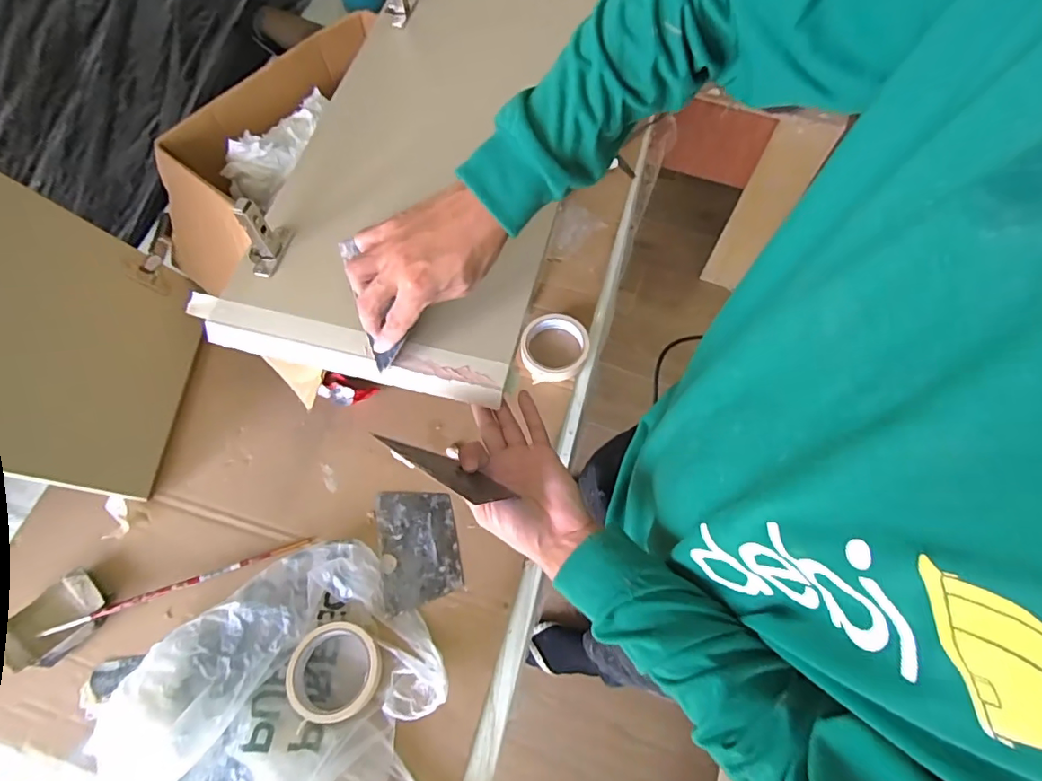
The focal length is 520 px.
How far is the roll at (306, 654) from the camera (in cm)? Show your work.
Opposite edges: (333, 622), (333, 724)
Actual size ≈ 11.2 cm
Size in the image = 724 − 622 = 102 px
Distance = focal length × actual size / size in the image = 520 × 11.2 / 102 = 57.1 cm
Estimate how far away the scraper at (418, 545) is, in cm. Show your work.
Opposite edges: (404, 491), (417, 608)
Actual size ≈ 14.5 cm
Size in the image = √((417 − 404)² + (608 − 491)²) = 118 px
Distance = focal length × actual size / size in the image = 520 × 14.5 / 118 = 63.9 cm
